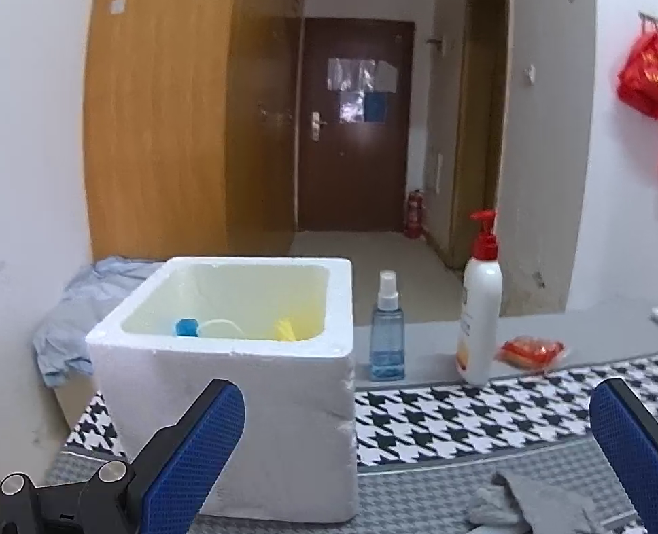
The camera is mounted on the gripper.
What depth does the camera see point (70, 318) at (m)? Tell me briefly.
That's 1.126 meters.
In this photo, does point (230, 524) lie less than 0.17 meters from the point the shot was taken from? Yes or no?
No.
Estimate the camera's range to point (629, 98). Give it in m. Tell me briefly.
It's 1.106 meters away.
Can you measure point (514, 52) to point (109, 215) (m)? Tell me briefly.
Estimated: 2.017 meters.
